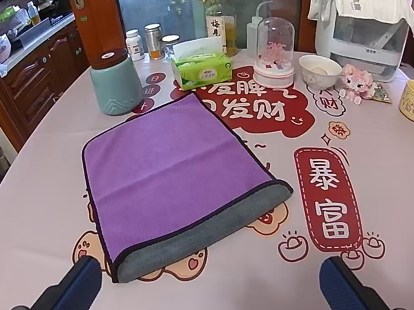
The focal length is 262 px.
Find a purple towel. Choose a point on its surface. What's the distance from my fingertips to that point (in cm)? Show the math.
Where the fingertips would meet: pixel (207, 252), depth ~ 13.1 cm
Purple towel: pixel (167, 169), depth ~ 45.3 cm
Ahead = object depth - fingertip depth = 45.3 - 13.1 = 32.2 cm
Right of the fingertips ~ -7.0 cm
Down from the fingertips ~ -6.2 cm
Straight-line distance = sqrt(ahead**2 + right**2 + down**2) = sqrt(32.2**2 + (-7.0)**2 + (-6.2)**2) = 33.5 cm
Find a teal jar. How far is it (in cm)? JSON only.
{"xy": [115, 83], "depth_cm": 51.4}
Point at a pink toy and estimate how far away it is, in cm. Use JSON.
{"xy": [358, 83], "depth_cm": 52.5}
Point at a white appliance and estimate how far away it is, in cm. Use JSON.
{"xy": [366, 29], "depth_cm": 51.6}
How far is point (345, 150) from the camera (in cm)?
46.0
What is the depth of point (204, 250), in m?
0.36
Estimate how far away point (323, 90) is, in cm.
59.2
